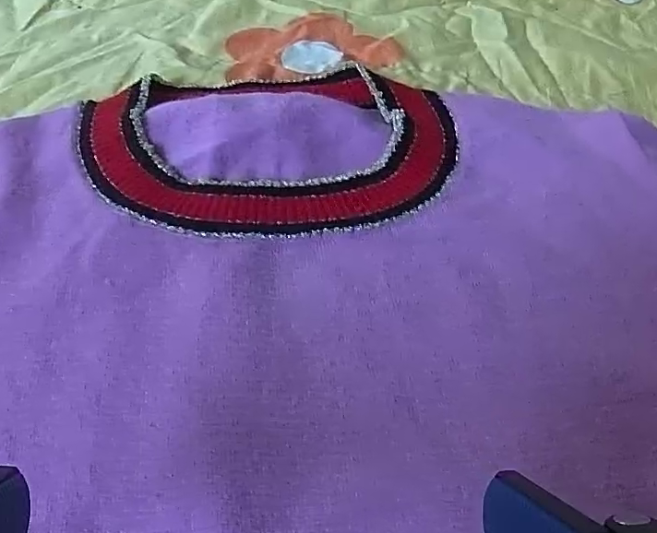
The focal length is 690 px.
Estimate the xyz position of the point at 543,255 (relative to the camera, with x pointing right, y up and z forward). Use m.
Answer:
(0.080, 0.005, 0.247)

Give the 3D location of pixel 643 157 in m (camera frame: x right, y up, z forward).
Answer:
(0.146, 0.051, 0.290)

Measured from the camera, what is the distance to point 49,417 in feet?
0.624

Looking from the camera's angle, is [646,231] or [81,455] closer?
[81,455]

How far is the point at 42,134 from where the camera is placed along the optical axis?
0.292 m

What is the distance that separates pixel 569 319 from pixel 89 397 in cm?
15.9

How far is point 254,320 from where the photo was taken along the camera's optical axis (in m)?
0.220

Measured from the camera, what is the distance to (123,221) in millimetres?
256

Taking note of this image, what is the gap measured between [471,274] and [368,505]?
0.094 meters

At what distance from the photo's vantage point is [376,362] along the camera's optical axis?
210 mm

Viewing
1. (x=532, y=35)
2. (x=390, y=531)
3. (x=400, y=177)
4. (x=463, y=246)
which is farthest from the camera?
(x=532, y=35)

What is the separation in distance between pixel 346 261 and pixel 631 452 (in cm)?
11.7

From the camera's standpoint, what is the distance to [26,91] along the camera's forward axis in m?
0.332

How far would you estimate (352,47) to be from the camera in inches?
14.46

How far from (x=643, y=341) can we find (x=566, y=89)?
0.576 feet

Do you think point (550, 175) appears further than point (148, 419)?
Yes

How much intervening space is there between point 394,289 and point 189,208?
8.7 centimetres

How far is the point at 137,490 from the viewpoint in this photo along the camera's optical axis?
0.177m

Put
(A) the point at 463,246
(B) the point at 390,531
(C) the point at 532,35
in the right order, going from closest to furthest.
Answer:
(B) the point at 390,531
(A) the point at 463,246
(C) the point at 532,35

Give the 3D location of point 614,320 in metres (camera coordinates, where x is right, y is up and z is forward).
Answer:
(0.101, -0.017, 0.226)

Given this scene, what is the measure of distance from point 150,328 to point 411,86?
0.180m

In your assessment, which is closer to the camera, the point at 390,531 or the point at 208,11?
the point at 390,531

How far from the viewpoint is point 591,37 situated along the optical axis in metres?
0.391
